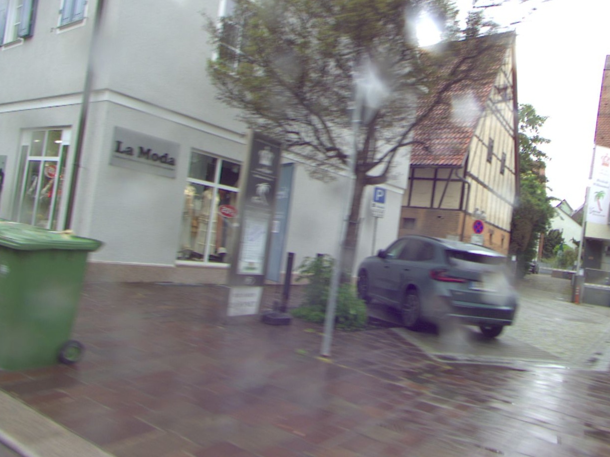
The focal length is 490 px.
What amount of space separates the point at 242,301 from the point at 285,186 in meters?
1.85

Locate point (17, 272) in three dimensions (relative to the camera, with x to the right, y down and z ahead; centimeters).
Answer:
(-220, 33, 415)

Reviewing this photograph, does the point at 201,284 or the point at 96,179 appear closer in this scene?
the point at 96,179

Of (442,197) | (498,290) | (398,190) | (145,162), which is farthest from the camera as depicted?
(442,197)

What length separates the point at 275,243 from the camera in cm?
777

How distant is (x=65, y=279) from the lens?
4.40 metres

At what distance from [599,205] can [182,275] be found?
23.6 metres

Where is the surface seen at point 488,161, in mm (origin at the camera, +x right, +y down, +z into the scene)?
(8402, -2940, 21812)

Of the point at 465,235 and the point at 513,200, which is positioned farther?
the point at 513,200

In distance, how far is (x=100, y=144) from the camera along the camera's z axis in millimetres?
8618

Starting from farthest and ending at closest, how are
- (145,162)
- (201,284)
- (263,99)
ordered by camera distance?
(201,284) > (145,162) > (263,99)

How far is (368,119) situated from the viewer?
18.8 ft

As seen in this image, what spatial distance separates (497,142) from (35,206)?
63.4ft

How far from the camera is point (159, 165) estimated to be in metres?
9.34

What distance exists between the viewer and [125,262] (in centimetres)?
906

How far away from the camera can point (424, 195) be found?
20456 millimetres

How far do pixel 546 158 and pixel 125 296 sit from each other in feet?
112

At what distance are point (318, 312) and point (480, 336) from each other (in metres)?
3.13

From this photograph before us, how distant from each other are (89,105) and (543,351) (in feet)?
29.1

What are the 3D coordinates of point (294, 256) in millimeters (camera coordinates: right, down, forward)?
(-172, 535, 9921)

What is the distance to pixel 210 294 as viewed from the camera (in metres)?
9.92

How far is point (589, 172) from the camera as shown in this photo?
2889 cm
